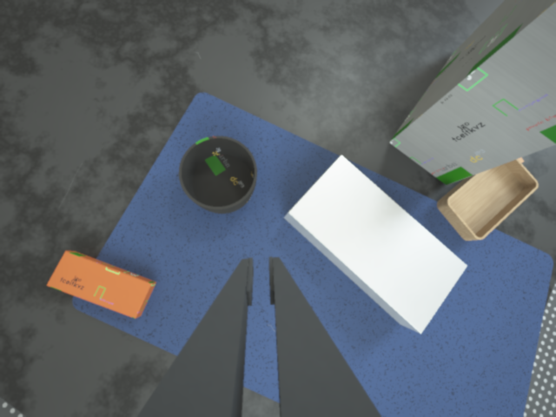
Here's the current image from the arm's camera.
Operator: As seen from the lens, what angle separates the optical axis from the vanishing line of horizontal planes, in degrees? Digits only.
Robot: 78
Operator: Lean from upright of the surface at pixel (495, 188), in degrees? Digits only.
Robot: 90
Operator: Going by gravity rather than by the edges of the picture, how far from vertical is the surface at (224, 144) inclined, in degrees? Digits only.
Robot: 2
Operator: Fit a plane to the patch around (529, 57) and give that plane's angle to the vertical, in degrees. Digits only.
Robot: 0
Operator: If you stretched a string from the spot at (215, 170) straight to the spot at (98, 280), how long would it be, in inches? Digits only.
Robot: 6
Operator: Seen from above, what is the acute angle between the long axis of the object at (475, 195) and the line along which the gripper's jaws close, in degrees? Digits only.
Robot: 34
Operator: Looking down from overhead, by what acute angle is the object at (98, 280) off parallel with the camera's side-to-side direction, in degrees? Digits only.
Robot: 21
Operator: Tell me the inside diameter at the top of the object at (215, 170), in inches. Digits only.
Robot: 3
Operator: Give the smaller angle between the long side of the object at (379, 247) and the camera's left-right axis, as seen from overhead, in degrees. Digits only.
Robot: 42
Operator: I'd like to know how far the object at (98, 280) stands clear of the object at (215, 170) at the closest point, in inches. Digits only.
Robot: 3
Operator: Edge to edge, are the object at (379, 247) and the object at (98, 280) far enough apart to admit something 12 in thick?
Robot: no
